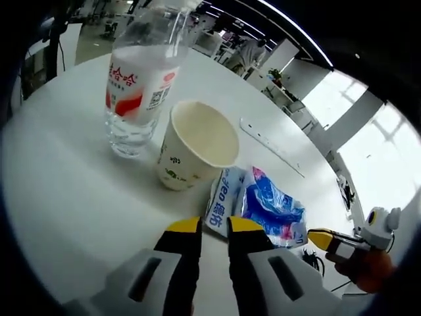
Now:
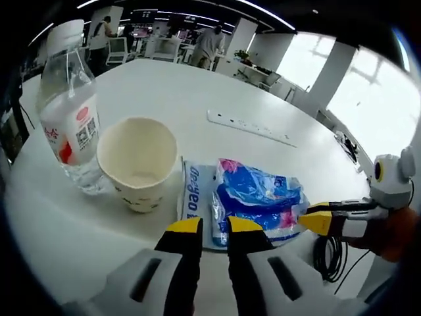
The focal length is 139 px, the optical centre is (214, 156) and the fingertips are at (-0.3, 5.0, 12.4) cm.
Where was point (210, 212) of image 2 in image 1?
[232, 206]
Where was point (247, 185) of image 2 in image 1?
[266, 192]
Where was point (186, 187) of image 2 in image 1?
[221, 179]
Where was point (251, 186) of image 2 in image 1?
[269, 195]
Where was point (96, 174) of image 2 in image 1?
[144, 138]
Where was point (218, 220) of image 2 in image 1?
[242, 213]
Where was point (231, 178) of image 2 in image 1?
[256, 183]
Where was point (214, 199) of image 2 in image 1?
[244, 194]
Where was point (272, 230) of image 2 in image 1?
[273, 236]
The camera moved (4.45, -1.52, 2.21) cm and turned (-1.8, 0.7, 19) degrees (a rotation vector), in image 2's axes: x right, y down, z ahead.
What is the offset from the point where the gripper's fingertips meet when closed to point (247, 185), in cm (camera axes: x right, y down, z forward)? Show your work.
In image 1: (266, 192)
Lens distortion: too large to triangulate
Depth by eye ≈ 16.3 cm
Right of the camera = (x - centre x) · depth / focal length = (247 - 214) · 16.3 / 139 = 3.9 cm
Down from the camera = (y - centre y) · depth / focal length = (185 - 156) · 16.3 / 139 = 3.4 cm
From the fingertips = (right, down, depth) - fingertips = (3.9, 3.4, 16.3) - (-0.3, 5.0, 12.4) = (4.2, -1.6, 3.9) cm
If I closed now, would that point be between the fingertips? no
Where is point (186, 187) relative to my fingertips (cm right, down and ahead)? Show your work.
In image 1: (221, 179)
Lens distortion: small
Corrected for the turn = (221, 179) rotated by (1.8, -0.7, -19) degrees = (226, 171)
Parallax in x = 226 - 186 = 40 px
Pixels from centre = 226 - 214 = 12 px
Depth = (focal length · move right - pixels from centre · move ahead) / parallax = (139 · 4.45 - 12 · 2.21) / 40 = (618.55 - 26.52) / 40 = 592.03 / 40 = 14.8 cm
Right of the camera ≈ -3.1 cm
Down from the camera ≈ 3.4 cm
From the fingertips = (right, down, depth) - fingertips = (-3.1, 3.4, 14.8) - (-0.3, 5.0, 12.4) = (-2.8, -1.6, 2.4) cm
If I closed now, would that point be between the fingertips? no
